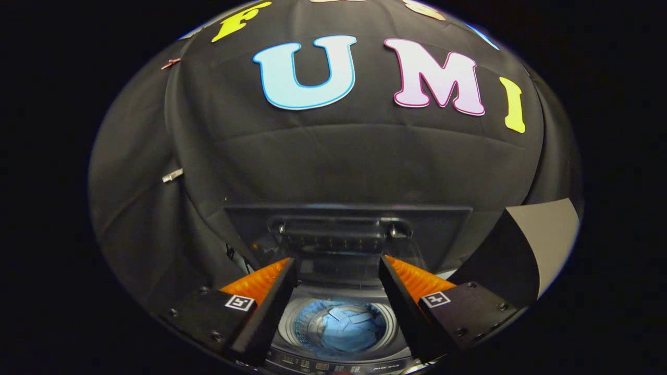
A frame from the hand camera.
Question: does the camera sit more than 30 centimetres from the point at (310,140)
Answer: Yes.

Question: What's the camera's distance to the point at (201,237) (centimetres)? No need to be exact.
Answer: About 65 centimetres.

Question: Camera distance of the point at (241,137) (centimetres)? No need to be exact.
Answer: I'd say 49 centimetres.

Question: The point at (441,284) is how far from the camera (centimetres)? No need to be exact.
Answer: Maybe 8 centimetres.

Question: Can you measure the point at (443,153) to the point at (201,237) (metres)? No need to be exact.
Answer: Around 1.16 metres.

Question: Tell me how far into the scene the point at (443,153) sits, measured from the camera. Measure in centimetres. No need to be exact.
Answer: I'd estimate 49 centimetres.

